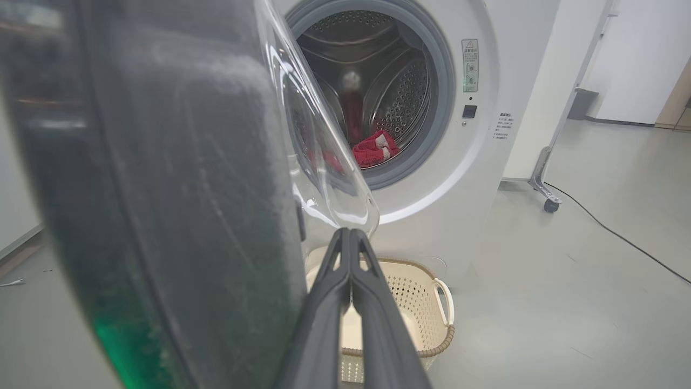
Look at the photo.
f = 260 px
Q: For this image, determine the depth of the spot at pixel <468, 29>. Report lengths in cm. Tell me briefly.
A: Along the camera's viewing axis, the spot at pixel <468, 29> is 38.7cm out.
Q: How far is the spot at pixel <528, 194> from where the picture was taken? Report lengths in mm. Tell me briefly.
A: From the lens, the spot at pixel <528, 194> is about 1252mm away.
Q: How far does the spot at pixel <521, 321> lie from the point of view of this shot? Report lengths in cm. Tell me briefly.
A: The camera is separated from the spot at pixel <521, 321> by 63.7cm.
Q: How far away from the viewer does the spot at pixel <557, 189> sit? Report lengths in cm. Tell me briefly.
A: The depth of the spot at pixel <557, 189> is 131.2cm.
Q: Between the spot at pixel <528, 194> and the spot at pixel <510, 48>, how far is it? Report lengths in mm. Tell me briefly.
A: The distance separating the spot at pixel <510, 48> and the spot at pixel <528, 194> is roughly 1083mm.
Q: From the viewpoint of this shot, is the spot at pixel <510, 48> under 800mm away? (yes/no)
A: Yes
